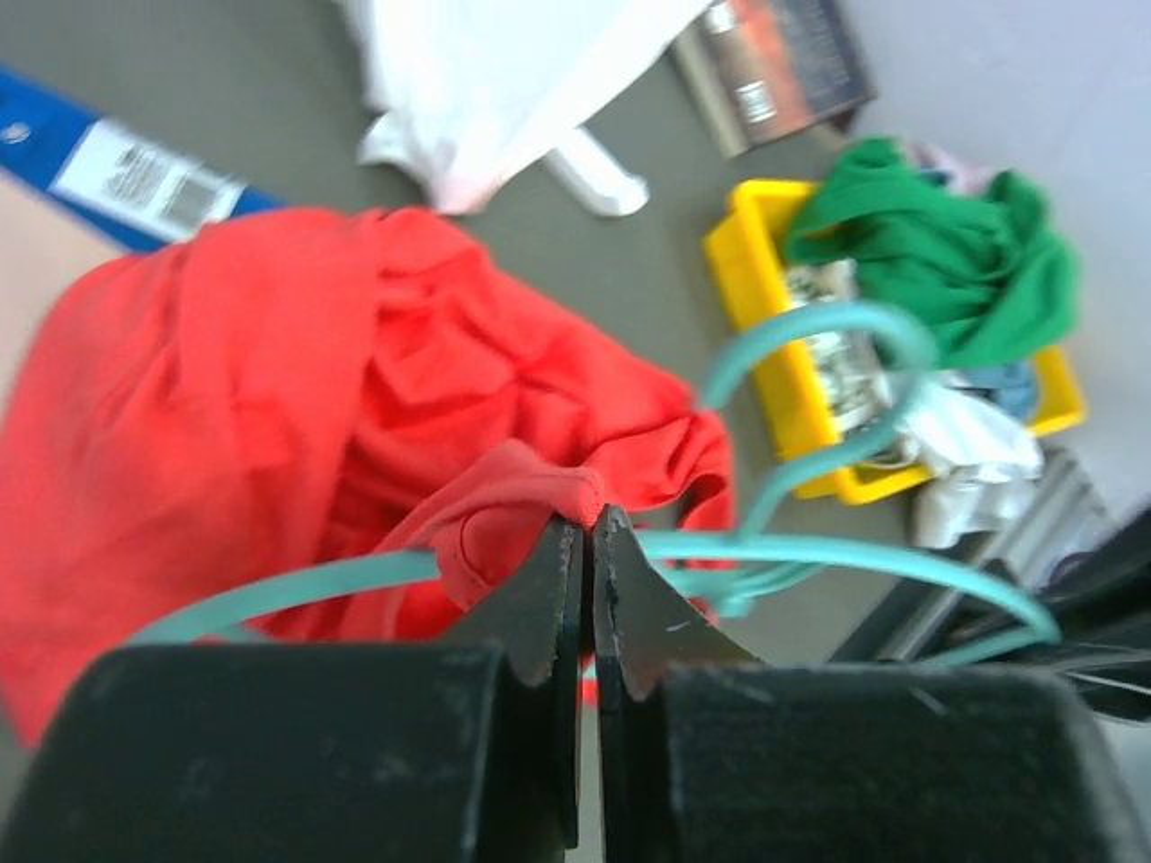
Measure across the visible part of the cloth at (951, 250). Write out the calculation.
Real size ≈ 21.8 cm
Edge pixels: (833, 169), (1067, 330)
Size in pixels = √((1067 - 833)² + (330 - 169)²) = 284 px
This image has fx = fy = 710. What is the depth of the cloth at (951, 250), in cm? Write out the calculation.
Distance = focal length · real size / size in pixels = 710 · 21.8 / 284 = 54.5 cm
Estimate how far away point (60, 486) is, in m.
0.260
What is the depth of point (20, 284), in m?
0.295
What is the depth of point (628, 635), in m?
0.080
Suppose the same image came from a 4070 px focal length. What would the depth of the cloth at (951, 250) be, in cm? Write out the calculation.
Distance = focal length · real size / size in pixels = 4070 · 21.8 / 284 = 312.4 cm
